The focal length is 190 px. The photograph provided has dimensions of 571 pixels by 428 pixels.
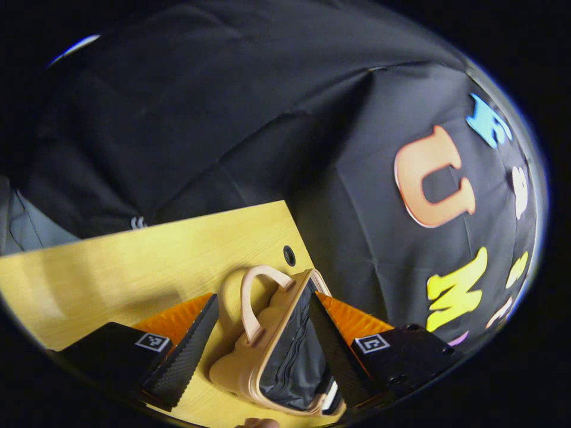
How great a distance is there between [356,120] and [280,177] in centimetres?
27.1

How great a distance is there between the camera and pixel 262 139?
1.495 feet

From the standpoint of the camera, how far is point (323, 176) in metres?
0.468

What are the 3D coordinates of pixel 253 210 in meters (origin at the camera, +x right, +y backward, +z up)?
(-0.058, -0.339, 0.007)

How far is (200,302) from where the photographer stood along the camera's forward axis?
112 mm

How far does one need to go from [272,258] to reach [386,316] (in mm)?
480

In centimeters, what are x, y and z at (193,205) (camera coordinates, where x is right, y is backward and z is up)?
(-29.3, -55.2, 3.2)

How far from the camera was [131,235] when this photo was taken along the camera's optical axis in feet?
0.413

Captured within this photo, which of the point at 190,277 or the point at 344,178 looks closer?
the point at 190,277

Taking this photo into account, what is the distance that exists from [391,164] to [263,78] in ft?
1.232

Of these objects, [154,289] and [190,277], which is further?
[190,277]

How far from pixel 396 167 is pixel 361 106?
200mm

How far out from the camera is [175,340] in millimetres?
63

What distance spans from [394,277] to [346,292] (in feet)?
0.492

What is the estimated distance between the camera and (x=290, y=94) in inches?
13.46

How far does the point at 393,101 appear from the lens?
0.358 metres

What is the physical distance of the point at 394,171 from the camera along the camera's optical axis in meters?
0.418

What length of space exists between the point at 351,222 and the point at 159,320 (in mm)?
464

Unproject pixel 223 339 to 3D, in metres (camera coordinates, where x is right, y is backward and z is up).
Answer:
(-0.065, -0.157, -0.158)

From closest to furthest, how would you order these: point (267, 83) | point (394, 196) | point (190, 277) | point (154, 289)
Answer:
point (154, 289) → point (190, 277) → point (267, 83) → point (394, 196)

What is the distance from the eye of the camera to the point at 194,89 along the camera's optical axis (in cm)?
25.9

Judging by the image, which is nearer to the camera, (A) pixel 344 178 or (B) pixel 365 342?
(B) pixel 365 342

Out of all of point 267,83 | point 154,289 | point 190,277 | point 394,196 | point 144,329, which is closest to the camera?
point 144,329
